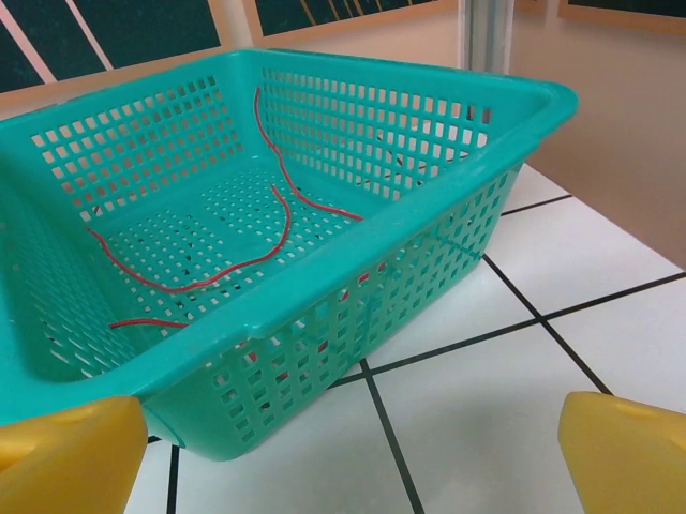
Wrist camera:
Prompt: Out of the teal basket located at [322, 289] and the spot at pixel [387, 291], which one is the farther away? Use a full sentence.
Response: In this photo, of the teal basket located at [322, 289] and the spot at pixel [387, 291], the more distant one is the spot at pixel [387, 291].

Prompt: Out of the spot at pixel [386, 109] and the spot at pixel [624, 406], which one is the farther away? Use a full sentence.
Response: In this photo, of the spot at pixel [386, 109] and the spot at pixel [624, 406], the more distant one is the spot at pixel [386, 109].

Prompt: Out of the spot at pixel [427, 139] and the spot at pixel [187, 231], which one is the farther away? Use a full sentence.
Response: In this photo, of the spot at pixel [427, 139] and the spot at pixel [187, 231], the more distant one is the spot at pixel [187, 231].

Prompt: How far is the teal basket located at [322, 289] from the spot at pixel [624, 406]? Give it in millimetres. Roughly is fine. Use a full sentence.
Response: The teal basket located at [322, 289] and the spot at pixel [624, 406] sit about 74 mm from each other.

Prompt: depth of the spot at pixel [552, 23]
Give it in millimetres. Roughly is fine. Use a full sentence.
Response: The camera is separated from the spot at pixel [552, 23] by 372 mm.

